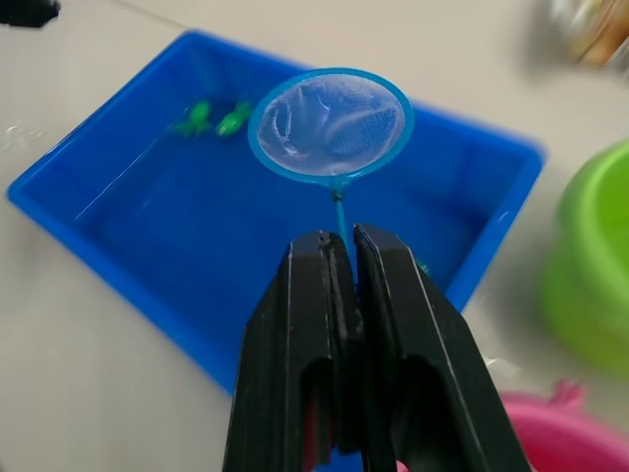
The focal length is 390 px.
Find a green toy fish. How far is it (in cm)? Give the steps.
Location: (198, 123)
Edges: (183, 134), (210, 109)
Span in the image = sqrt((210 - 183)^2 + (134 - 109)^2) = 37 px
Physical span ≈ 3.5 cm
Distance from the camera = focal length * physical span / span in the image = 390 * 3.5 / 37 = 36.9 cm
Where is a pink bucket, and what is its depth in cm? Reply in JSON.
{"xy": [562, 440], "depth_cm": 14.7}
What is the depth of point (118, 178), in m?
0.333
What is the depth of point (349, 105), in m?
0.182
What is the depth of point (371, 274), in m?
0.069
